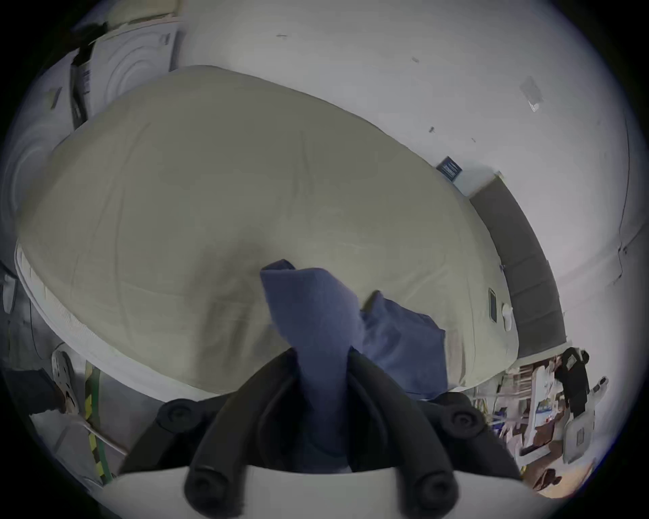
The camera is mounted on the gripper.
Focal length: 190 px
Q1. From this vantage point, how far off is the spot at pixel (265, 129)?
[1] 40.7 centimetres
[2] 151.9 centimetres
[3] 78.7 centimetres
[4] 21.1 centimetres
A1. [1] 40.7 centimetres

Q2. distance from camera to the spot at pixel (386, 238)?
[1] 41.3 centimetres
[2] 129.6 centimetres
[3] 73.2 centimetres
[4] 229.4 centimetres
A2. [1] 41.3 centimetres

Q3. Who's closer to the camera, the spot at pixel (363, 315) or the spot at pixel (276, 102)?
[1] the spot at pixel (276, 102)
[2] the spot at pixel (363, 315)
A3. [2] the spot at pixel (363, 315)

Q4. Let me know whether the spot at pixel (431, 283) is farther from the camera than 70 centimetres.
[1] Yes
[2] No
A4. [2] No

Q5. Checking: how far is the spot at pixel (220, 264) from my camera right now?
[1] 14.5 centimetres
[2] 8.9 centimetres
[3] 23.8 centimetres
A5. [3] 23.8 centimetres

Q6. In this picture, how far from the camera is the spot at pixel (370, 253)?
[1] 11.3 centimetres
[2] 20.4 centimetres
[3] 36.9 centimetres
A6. [3] 36.9 centimetres

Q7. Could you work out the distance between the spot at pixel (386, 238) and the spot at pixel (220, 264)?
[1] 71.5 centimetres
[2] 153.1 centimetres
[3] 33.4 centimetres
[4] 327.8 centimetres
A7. [3] 33.4 centimetres

